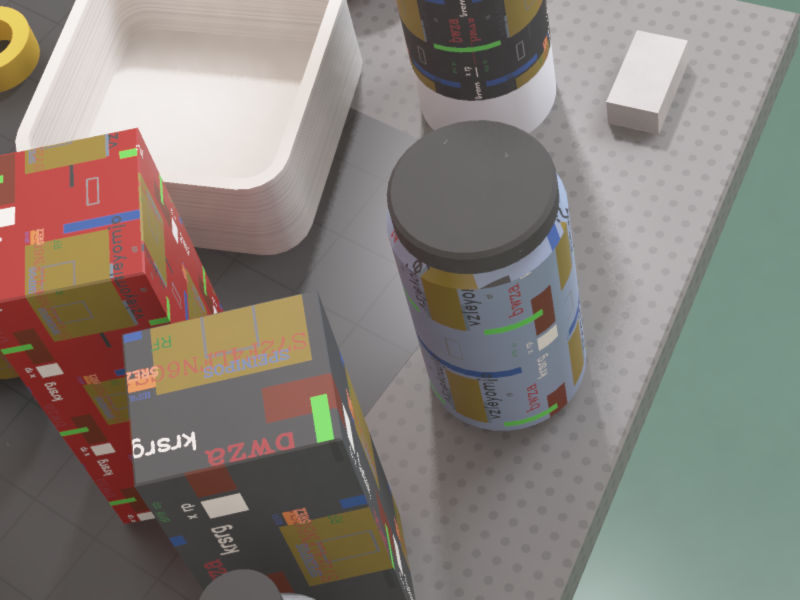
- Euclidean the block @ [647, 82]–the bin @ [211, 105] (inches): 9.7
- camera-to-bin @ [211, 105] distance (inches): 36.6
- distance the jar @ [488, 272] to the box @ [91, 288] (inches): 6.4
